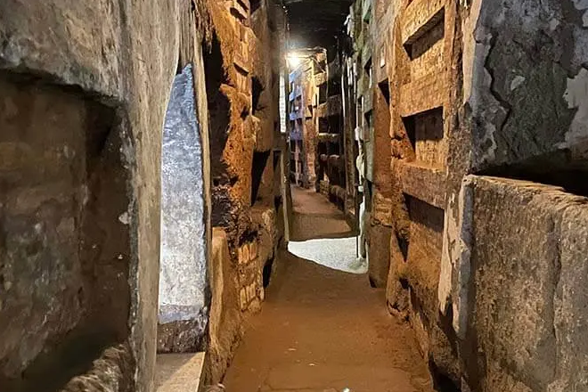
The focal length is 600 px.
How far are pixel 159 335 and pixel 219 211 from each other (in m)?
1.81

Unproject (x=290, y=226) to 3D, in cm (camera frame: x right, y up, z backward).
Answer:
(-4, -46, -910)

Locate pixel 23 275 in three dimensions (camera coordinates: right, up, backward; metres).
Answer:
(-0.43, -0.13, -0.99)

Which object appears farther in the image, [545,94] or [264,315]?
[264,315]

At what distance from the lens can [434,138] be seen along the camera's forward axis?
156 inches

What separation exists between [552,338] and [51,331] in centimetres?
148

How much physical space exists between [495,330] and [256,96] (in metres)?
4.07

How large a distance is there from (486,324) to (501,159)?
763 millimetres

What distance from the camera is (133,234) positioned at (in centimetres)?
125

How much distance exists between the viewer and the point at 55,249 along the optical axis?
1.11 metres

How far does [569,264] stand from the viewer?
174cm

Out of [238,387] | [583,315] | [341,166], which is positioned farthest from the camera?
[341,166]

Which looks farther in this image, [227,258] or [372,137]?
[372,137]

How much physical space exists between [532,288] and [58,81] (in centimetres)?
168

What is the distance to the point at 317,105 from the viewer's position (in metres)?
13.4

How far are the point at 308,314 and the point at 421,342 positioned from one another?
52.2 inches

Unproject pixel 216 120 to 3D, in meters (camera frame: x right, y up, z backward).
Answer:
(-0.58, 0.57, -4.56)

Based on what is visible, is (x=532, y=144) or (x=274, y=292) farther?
(x=274, y=292)

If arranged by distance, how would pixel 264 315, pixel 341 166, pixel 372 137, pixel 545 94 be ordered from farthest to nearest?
1. pixel 341 166
2. pixel 372 137
3. pixel 264 315
4. pixel 545 94

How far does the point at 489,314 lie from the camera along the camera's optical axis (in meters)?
2.51

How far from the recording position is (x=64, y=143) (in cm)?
113

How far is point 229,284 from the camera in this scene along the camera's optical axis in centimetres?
412

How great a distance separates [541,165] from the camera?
2.77 m
